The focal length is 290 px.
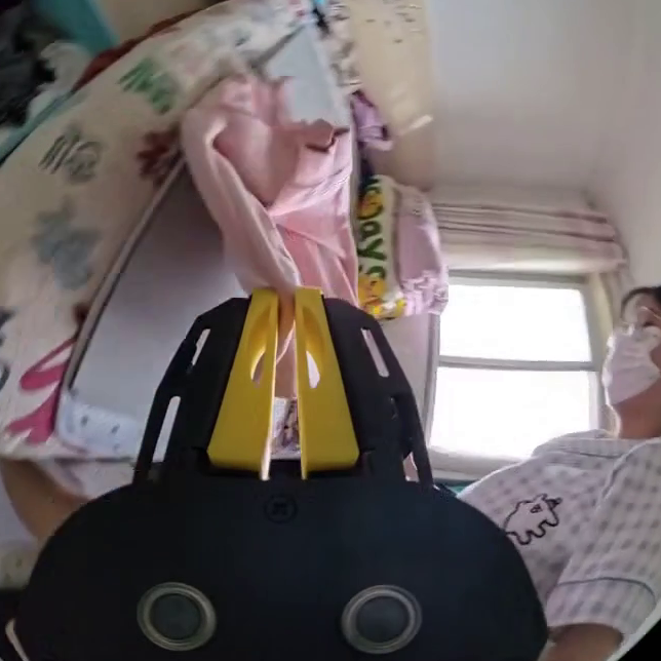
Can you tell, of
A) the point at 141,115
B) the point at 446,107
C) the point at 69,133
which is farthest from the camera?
the point at 446,107

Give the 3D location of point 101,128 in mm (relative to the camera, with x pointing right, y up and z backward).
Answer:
(-270, 233, -212)

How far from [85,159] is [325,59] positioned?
4.951 feet

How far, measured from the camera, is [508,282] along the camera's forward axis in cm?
236.3

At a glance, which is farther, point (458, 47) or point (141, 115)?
point (458, 47)

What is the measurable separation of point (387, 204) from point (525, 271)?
5.116 feet

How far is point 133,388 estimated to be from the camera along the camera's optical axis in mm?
288

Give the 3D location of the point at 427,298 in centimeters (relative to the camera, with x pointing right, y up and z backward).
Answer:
(61.2, 18.9, -176.5)

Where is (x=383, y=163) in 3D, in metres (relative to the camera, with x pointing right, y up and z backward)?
(0.517, 1.460, -2.283)

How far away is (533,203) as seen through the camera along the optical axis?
218.0 cm

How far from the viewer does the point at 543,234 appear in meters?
2.069

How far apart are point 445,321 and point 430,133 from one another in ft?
5.223

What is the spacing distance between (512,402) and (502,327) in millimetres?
638

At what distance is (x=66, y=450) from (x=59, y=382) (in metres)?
0.078

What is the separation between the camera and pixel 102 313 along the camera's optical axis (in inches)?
9.71

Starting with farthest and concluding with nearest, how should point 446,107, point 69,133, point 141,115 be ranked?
point 446,107
point 141,115
point 69,133

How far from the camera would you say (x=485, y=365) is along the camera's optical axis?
7.284 feet

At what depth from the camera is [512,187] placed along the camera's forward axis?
2308mm

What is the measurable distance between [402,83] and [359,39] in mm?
474

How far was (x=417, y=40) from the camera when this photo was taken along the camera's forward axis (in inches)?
48.81

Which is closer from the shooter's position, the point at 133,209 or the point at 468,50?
the point at 133,209

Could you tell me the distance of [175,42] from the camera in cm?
28.3

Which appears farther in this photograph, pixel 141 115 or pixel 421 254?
pixel 421 254
